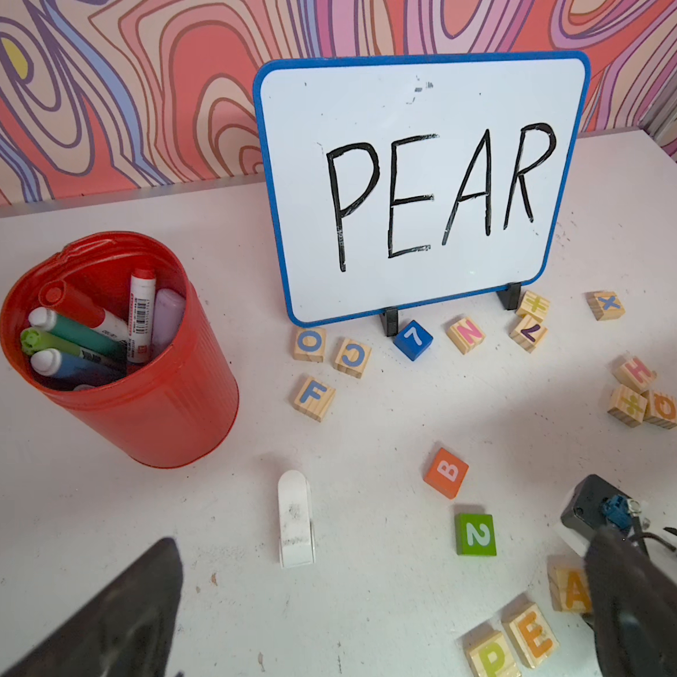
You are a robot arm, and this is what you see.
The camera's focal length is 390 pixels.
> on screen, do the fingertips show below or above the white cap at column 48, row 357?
below
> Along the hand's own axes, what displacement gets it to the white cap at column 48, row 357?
186 mm left, 22 mm down, 135 mm forward
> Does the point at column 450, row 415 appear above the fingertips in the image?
yes
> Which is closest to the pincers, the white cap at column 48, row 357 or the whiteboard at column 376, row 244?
white cap
